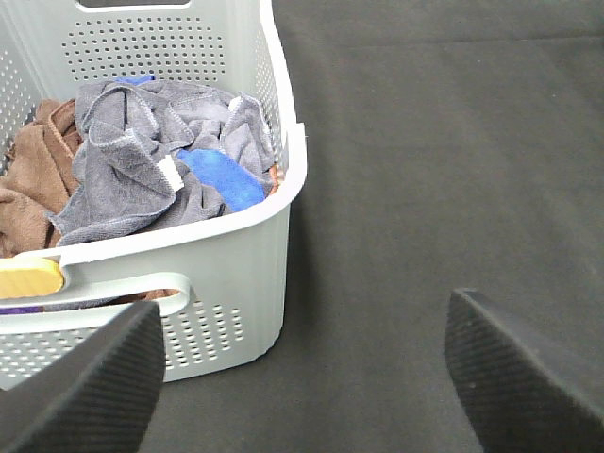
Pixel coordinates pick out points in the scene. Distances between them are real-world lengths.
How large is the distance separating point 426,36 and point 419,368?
21.15 inches

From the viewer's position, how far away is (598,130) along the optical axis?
1.908 ft

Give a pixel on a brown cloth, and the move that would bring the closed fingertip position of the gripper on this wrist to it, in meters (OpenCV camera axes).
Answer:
[38, 170], offset (-0.227, -0.063, 0.287)

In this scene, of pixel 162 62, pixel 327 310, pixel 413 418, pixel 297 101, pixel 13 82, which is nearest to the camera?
pixel 413 418

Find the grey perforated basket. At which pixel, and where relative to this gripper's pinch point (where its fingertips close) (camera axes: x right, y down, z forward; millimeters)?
(237, 274), offset (-35, 7, 140)

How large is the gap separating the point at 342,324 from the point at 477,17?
61.4cm

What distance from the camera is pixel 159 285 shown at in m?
0.24

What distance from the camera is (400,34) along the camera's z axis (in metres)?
0.72

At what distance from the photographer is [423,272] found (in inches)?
17.00

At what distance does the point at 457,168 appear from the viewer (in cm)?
52.6

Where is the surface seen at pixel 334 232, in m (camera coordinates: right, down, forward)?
(0.034, 0.026, 0.456)

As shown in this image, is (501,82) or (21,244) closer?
(21,244)

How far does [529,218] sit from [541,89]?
0.25 m

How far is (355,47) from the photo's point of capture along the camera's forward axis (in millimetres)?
693

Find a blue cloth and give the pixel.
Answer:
(222, 178)

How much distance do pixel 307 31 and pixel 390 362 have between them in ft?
1.73

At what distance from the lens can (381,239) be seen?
1.490 ft

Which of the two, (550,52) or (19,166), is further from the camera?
(550,52)

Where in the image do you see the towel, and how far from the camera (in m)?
(142, 160), 0.348 m

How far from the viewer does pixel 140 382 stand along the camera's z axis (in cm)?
10.4

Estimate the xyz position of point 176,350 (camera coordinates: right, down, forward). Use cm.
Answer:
(-8.2, 9.7, 31.3)
